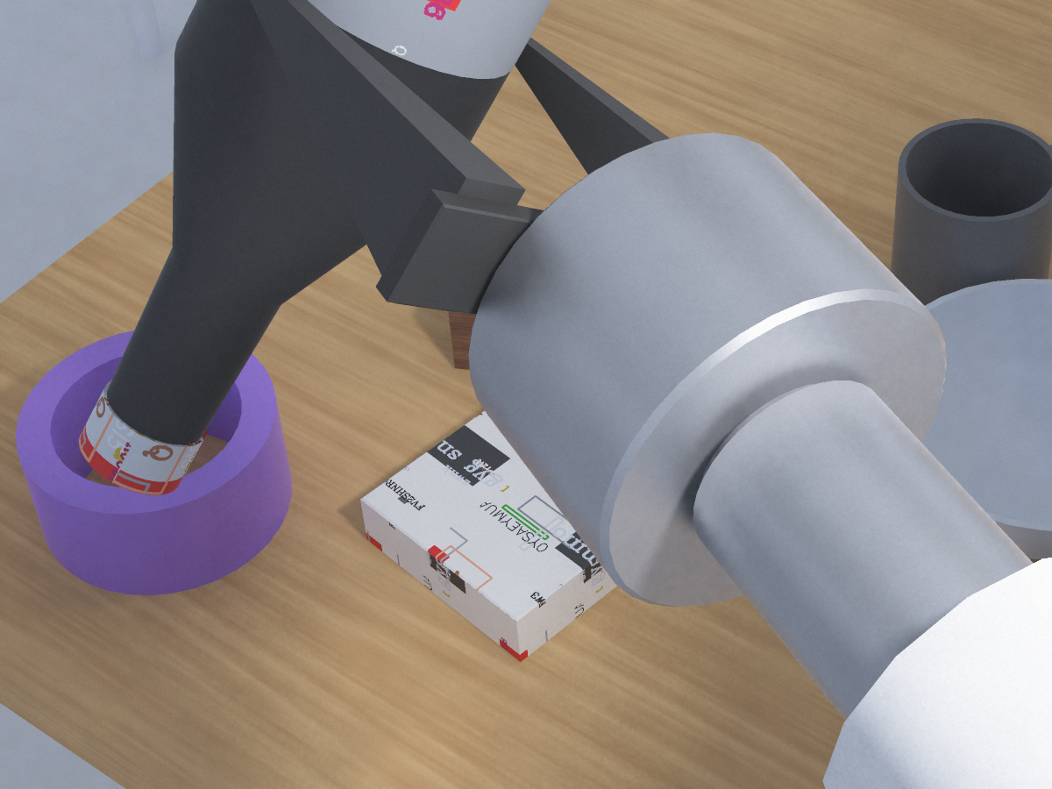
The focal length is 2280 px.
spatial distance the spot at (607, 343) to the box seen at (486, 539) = 447 millimetres
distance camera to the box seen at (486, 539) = 874 millimetres
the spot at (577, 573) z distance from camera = 860 millimetres
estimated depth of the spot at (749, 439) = 430 millimetres
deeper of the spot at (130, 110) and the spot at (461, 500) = The spot at (130, 110)
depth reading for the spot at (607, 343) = 433 millimetres
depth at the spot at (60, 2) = 2799 millimetres
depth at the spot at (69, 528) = 882 millimetres
